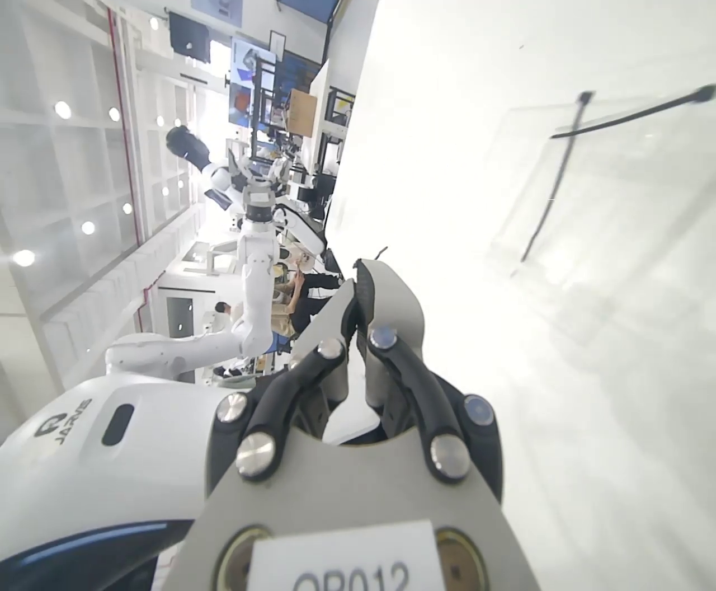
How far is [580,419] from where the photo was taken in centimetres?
14.2

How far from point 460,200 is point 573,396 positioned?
0.186 metres

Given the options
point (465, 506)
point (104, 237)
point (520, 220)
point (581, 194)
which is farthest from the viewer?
point (104, 237)

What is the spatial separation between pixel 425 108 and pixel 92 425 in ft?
2.097

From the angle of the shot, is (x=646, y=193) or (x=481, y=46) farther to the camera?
(x=481, y=46)

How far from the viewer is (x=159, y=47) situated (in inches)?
150.63

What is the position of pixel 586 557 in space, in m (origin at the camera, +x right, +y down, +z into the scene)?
(0.118, 0.145, 0.131)

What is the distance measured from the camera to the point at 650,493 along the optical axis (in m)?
0.114

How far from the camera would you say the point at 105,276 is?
147.63 inches

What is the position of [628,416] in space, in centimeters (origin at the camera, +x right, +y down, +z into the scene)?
(13.2, 6.6, 12.5)

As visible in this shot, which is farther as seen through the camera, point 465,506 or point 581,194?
point 581,194

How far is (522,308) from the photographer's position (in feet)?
0.600

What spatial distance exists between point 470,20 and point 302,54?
188.10 inches

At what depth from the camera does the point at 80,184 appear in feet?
11.214

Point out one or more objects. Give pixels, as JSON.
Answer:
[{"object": "clear sheet", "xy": [565, 223]}]

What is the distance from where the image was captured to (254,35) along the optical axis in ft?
11.484

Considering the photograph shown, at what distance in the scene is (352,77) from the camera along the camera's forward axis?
276.3 centimetres

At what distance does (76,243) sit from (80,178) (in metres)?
0.901
